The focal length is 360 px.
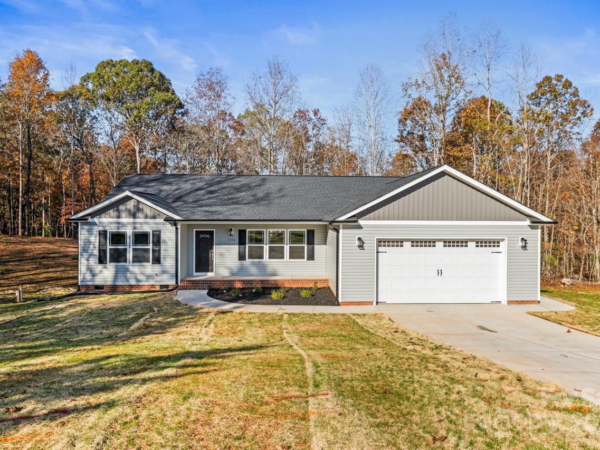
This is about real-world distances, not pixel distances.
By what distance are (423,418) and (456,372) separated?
6.24ft

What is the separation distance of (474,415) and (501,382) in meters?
1.43

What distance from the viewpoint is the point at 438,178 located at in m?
12.0

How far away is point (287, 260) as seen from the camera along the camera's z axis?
15348 millimetres

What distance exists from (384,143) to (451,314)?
63.4 feet

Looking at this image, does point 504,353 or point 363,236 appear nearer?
point 504,353

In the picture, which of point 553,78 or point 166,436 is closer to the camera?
point 166,436

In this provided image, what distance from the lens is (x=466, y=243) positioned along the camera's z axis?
1219 cm

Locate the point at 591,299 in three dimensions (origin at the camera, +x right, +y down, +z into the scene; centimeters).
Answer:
(1102, 281, 1325)

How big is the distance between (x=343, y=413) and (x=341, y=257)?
24.1ft

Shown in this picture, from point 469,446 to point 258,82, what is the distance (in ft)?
88.1

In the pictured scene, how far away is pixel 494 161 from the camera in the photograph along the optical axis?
76.6ft

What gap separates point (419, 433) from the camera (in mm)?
4233

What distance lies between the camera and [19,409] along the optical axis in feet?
15.7

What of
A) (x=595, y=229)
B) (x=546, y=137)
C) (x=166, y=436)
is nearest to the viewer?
(x=166, y=436)

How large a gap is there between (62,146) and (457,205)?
3157 centimetres

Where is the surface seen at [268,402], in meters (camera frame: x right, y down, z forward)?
(-0.43, 2.45, 5.00)

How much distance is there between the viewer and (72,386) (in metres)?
5.52

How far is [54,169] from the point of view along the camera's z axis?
107ft

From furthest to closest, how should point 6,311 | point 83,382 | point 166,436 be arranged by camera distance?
point 6,311, point 83,382, point 166,436

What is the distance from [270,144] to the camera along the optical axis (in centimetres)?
2767

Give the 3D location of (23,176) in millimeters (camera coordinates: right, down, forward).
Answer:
(-22040, -3833, 29594)

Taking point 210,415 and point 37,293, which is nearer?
point 210,415
